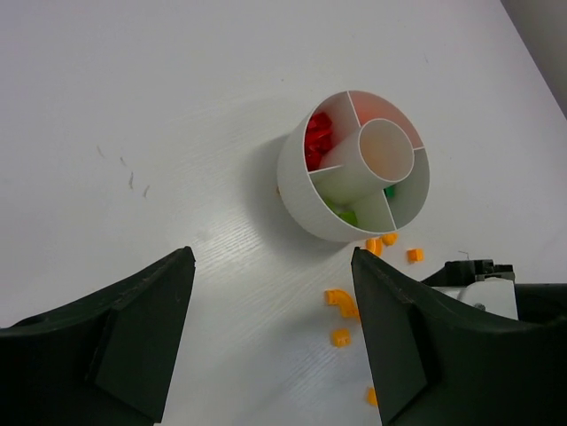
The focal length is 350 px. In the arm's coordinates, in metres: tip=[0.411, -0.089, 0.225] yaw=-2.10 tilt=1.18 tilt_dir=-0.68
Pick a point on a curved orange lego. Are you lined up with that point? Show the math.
Curved orange lego: pixel (337, 297)
Spot straight below the gripper: (205, 289)
Offset right in the image ≈ 0.146 m
Offset up in the image ≈ -0.007 m
Image right, in the arm's axes = (cos(yaw), sin(yaw)) = (cos(-2.10), sin(-2.10)) = (-0.505, -0.863)
Image up, in the arm's axes = (-sin(yaw), cos(yaw)) = (0.863, -0.505)
Move = offset right × image right + offset up × image up = 0.146 × (-0.505, -0.863) + (-0.007) × (0.863, -0.505) = (-0.080, -0.122) m
New position = tip + move = (0.411, -0.089) + (-0.080, -0.122) = (0.331, -0.211) m
Distance to move = √((-0.080)² + (-0.122)²) = 0.146 m
Lined up (within 0.02 m)? 0.146 ≥ 0.02, so no
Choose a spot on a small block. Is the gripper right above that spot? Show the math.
Small block: pixel (339, 336)
Spot straight below the gripper: (205, 289)
Offset right in the image ≈ 0.146 m
Offset up in the image ≈ -0.049 m
Image right, in the arm's axes = (cos(yaw), sin(yaw)) = (cos(-2.10), sin(-2.10)) = (-0.505, -0.863)
Image up, in the arm's axes = (-sin(yaw), cos(yaw)) = (0.863, -0.505)
Move = offset right × image right + offset up × image up = 0.146 × (-0.505, -0.863) + (-0.049) × (0.863, -0.505) = (-0.116, -0.101) m
New position = tip + move = (0.411, -0.089) + (-0.116, -0.101) = (0.295, -0.190) m
Distance to move = √((-0.116)² + (-0.101)²) = 0.154 m
Lined up (within 0.02 m)? 0.154 ≥ 0.02, so no
